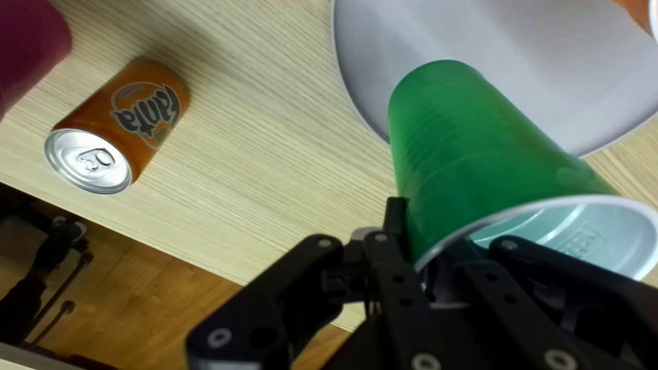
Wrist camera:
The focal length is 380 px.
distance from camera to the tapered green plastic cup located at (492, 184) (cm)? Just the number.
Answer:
12.0
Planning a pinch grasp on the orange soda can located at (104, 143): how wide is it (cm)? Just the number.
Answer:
5.6
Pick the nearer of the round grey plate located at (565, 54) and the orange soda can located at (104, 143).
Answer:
orange soda can
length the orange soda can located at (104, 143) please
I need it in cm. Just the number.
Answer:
11.2
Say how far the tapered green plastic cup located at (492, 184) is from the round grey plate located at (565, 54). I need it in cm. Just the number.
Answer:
21.4
